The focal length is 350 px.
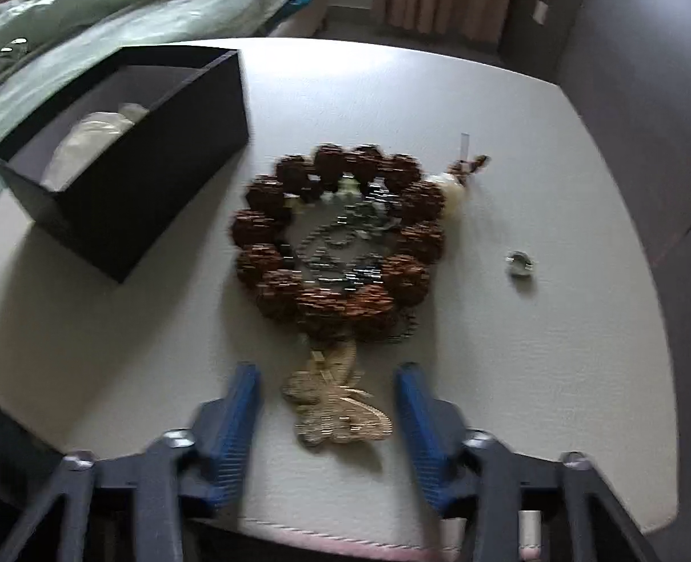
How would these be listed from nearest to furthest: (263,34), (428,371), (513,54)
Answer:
1. (428,371)
2. (263,34)
3. (513,54)

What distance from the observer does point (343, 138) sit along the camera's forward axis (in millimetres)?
192

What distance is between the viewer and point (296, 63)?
0.244m

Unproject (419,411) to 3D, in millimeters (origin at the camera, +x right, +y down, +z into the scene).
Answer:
(21, 36, 91)

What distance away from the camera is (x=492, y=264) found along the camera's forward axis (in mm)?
149

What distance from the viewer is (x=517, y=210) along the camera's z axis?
16.8cm

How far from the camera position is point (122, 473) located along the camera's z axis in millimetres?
61

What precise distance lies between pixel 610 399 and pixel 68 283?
0.834 ft

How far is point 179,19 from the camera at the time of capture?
366mm

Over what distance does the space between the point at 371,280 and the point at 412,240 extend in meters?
0.022

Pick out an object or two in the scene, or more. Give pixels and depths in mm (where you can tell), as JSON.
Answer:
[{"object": "silver ring", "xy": [520, 265]}, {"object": "box", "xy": [148, 165], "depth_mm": 126}, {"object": "table", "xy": [548, 405], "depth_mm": 115}, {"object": "gold ornament", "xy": [337, 405], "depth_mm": 111}, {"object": "brown beads", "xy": [337, 234], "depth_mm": 154}]

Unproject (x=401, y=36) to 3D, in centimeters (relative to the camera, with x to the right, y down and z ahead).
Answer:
(27.1, -110.8, 131.2)

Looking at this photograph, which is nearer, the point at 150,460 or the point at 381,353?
the point at 150,460

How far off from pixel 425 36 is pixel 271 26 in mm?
1010

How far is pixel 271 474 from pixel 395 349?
0.062 metres

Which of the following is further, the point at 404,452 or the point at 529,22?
the point at 529,22

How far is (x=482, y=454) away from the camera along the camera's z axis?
0.236 feet

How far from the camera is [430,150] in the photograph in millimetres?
189
